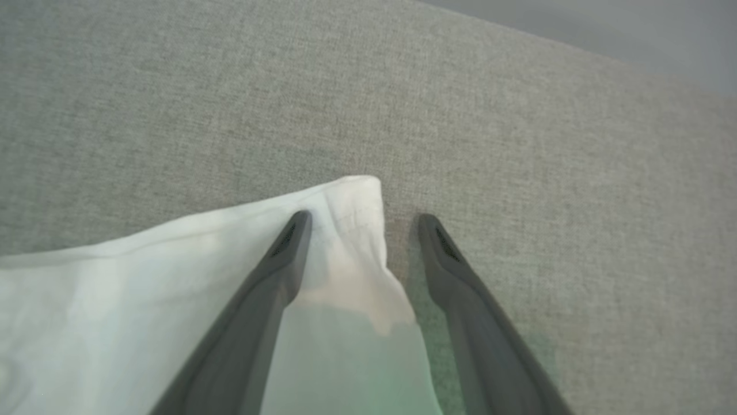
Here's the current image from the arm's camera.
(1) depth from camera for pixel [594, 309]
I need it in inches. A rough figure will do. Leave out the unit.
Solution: 5
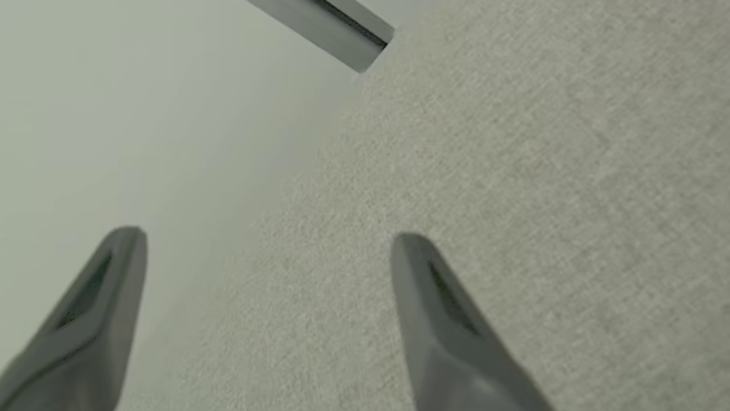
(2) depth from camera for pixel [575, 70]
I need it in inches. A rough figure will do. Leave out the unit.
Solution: 9
